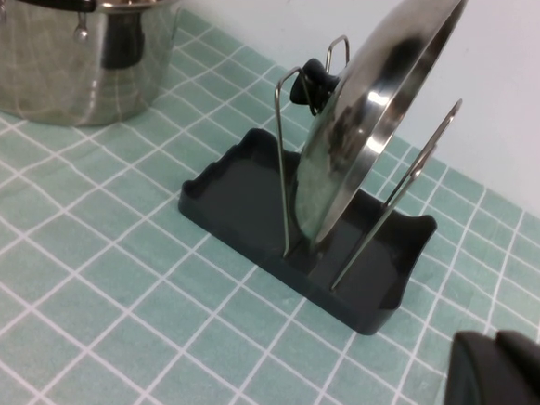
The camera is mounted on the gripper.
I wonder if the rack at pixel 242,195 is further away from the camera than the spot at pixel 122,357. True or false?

true

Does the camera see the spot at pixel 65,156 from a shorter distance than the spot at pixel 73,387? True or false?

false

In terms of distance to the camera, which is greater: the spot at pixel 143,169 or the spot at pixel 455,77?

the spot at pixel 455,77

